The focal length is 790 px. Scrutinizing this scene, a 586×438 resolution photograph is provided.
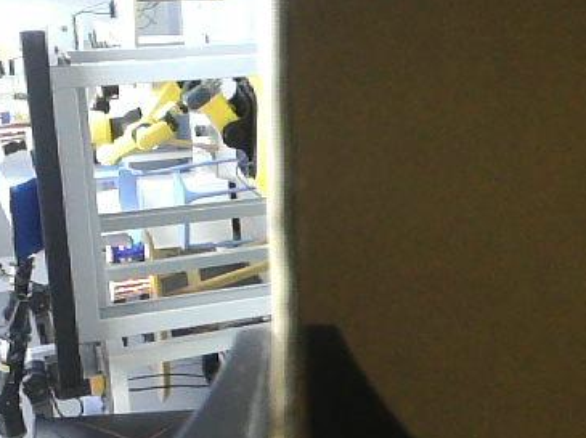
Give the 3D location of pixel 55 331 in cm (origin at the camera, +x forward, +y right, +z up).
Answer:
(183.4, -54.4, -25.7)

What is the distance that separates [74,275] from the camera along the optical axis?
181.4cm

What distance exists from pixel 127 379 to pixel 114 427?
0.211 m

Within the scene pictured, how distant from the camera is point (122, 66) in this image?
177.3cm

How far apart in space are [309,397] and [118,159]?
11.103 feet

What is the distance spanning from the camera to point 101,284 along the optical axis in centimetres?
185.8

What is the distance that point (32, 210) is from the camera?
6.665 feet

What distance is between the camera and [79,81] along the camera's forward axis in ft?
5.619

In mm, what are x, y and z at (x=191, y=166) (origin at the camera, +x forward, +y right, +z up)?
(4525, -580, 305)

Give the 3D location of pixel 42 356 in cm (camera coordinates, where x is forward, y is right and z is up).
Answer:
(199.3, -62.2, -34.2)

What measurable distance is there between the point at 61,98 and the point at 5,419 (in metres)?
0.791

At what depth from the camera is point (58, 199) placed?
5.763ft

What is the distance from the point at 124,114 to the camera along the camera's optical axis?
3398 millimetres

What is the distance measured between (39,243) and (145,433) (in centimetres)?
61.4

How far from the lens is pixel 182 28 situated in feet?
16.326

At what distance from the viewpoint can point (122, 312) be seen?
1899mm
